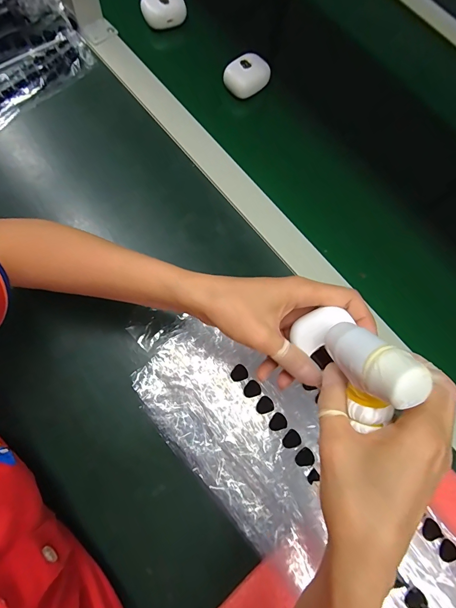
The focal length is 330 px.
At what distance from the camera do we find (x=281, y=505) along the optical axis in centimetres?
29.5

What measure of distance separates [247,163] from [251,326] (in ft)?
2.26

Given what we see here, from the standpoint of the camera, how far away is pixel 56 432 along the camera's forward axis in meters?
0.30

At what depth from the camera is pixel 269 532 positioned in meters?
0.29

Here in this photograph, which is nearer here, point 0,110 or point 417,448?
point 417,448

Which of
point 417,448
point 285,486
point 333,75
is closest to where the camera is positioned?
point 417,448

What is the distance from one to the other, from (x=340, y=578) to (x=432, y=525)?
0.619 feet

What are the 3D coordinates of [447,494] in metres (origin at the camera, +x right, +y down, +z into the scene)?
(0.204, 0.178, 0.308)

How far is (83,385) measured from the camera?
0.32m

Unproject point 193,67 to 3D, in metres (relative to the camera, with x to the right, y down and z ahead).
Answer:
(-0.060, -0.401, 0.562)

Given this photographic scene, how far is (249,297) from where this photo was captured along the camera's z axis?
0.729 feet

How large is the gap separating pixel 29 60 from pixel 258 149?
484mm

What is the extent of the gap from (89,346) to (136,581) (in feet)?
0.70

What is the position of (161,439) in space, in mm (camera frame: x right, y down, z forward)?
(-65, 132, 313)

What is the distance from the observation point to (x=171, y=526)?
29.0 centimetres

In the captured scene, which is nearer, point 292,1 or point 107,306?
point 107,306

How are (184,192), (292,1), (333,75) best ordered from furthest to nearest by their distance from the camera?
(333,75) → (292,1) → (184,192)

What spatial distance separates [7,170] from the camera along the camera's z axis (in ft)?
1.24

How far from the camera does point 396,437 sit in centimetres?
16.9

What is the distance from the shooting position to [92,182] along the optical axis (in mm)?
390

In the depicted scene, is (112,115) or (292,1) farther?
(292,1)

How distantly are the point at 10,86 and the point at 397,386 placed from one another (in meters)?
0.53

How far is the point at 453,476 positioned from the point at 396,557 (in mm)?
204
